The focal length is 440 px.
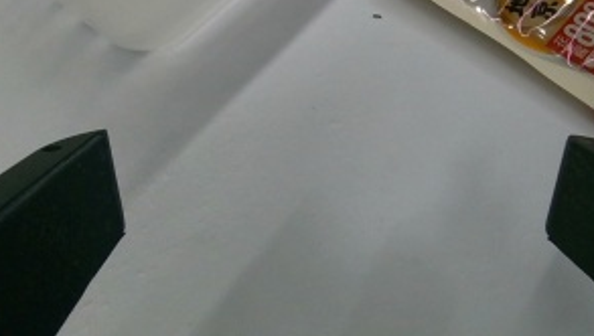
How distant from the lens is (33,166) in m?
0.08

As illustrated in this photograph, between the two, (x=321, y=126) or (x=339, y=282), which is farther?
(x=321, y=126)

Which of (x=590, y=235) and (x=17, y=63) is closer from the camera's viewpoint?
(x=590, y=235)

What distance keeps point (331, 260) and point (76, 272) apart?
0.243 ft

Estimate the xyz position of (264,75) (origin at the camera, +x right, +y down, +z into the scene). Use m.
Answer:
(-0.012, -0.036, 0.169)

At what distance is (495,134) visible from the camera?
141 millimetres

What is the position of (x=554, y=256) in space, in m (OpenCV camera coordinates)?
(0.072, 0.025, 0.122)

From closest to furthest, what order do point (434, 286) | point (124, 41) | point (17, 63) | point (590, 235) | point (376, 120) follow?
point (590, 235), point (434, 286), point (376, 120), point (124, 41), point (17, 63)

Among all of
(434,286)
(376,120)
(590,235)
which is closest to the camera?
(590,235)

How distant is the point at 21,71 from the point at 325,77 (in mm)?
137

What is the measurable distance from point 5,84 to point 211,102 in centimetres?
10.0

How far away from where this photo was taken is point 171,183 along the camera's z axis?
0.511ft

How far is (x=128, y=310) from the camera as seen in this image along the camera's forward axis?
13.8 cm

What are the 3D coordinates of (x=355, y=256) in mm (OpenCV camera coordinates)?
(18, 26, 132)

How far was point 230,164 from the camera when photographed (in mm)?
155

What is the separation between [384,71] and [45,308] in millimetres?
128

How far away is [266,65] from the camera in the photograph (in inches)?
6.74

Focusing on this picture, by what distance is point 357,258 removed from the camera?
0.433ft

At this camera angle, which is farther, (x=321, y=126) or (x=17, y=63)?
(x=17, y=63)

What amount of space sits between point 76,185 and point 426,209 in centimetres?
9.7

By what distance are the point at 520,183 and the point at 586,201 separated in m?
0.05

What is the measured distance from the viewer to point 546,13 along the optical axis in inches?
5.58

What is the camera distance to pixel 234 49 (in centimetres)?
17.8
